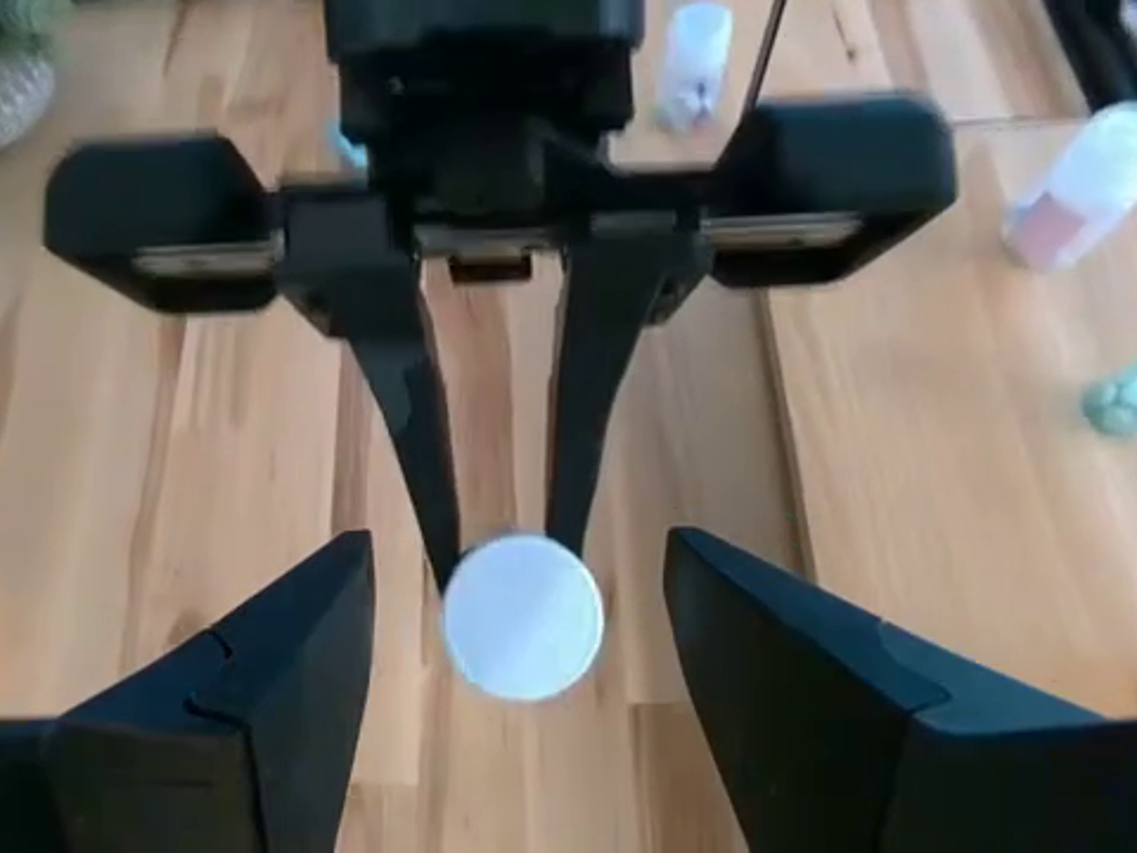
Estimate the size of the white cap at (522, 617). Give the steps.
Actual span ≈ 2.6 cm
Edge pixels: (522, 534), (522, 700)
Apparent span = 700 - 534 = 166 px
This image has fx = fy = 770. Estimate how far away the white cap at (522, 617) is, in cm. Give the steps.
Depth = focal length * actual span / apparent span = 770 * 2.6 / 166 = 12.1 cm
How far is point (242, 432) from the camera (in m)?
0.39
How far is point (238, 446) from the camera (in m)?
0.39
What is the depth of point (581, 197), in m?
0.16
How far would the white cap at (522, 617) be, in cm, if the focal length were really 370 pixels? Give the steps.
Depth = focal length * actual span / apparent span = 370 * 2.6 / 166 = 5.8 cm
